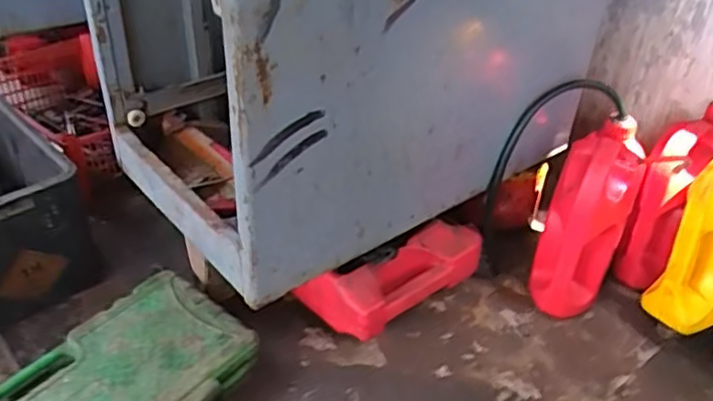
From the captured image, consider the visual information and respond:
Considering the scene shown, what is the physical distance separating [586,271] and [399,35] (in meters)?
0.513

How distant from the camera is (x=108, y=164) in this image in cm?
122.4

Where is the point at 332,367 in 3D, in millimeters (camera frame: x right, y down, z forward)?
(-36, 245, 972)

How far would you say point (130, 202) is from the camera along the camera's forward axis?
3.964 feet

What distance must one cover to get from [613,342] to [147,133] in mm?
800

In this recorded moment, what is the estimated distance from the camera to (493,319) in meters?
1.057

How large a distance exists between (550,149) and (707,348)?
1.278 feet

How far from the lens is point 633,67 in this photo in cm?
114.8

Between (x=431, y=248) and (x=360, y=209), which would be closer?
(x=360, y=209)

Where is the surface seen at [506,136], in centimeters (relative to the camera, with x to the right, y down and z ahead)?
(22.1, -9.4, 97.5)

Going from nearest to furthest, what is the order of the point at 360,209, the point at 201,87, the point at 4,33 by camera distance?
1. the point at 360,209
2. the point at 201,87
3. the point at 4,33

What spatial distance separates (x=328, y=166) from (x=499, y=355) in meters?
0.434

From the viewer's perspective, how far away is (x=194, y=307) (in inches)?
37.67

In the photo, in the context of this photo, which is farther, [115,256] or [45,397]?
[115,256]

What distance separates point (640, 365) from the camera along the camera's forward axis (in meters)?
0.994

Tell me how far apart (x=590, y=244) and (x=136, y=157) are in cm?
67.7

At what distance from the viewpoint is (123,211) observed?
120.7cm

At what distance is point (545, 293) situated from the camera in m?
1.049

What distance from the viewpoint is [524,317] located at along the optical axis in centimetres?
106.2

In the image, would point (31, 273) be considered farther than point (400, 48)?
Yes

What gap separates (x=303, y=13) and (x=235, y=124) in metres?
0.127

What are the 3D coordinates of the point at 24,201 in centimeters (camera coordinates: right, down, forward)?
(-45.7, 0.2, 91.0)

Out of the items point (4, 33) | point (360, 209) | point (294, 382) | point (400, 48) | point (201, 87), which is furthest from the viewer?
point (4, 33)
